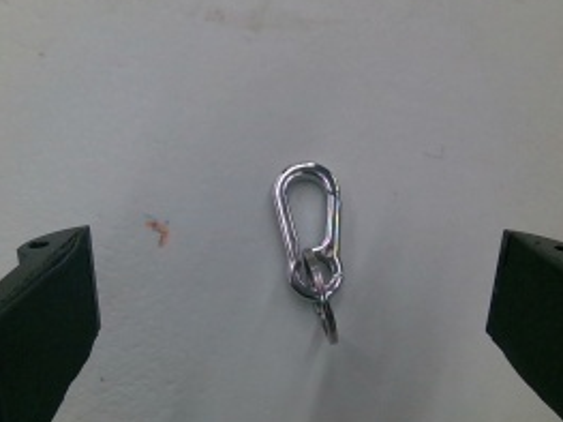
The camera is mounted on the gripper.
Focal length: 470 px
> Tell me the distance from the viewpoint to point (516, 412). Use a full sentence.
The distance from the camera to point (516, 412) is 14.7 cm.
> At what distance from the camera does point (65, 116) appear? Use a full sentence.
Point (65, 116) lies at roughly 17.7 cm from the camera.
> How much is the distance from point (204, 382) to point (390, 290)? Use a full sentence.
The straight-line distance between point (204, 382) and point (390, 290) is 6.9 cm.
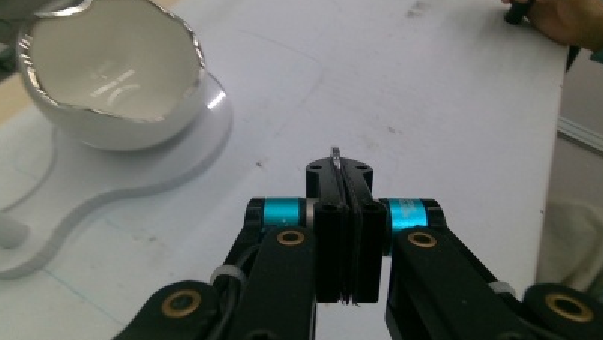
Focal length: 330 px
> Tell me the distance from the viewpoint to point (273, 156). Use a full sentence.
The distance from the camera to point (273, 156) is 32.2 cm.
> At what distance from the camera does point (116, 105) appear? Use a full sentence.
Point (116, 105) lies at roughly 31.5 cm from the camera.
> How much is the distance from point (413, 107) to point (273, 156)? Use a full sentence.
The straight-line distance between point (413, 107) and point (273, 156) is 17.4 cm.
